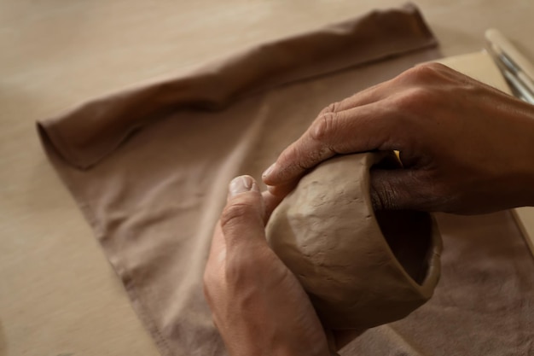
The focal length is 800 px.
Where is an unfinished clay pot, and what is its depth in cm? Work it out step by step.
Position in the image: (355, 247)
Endpoints: (298, 183), (413, 310)
Size in pixels = √((413 - 298)² + (310 - 183)²) = 171 px
Physical size ≈ 9.8 cm
Depth = focal length × physical size / size in pixels = 800 × 9.8 / 171 = 45.8 cm
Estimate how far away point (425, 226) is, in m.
0.49
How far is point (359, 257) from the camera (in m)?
0.44
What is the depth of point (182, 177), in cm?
64.8
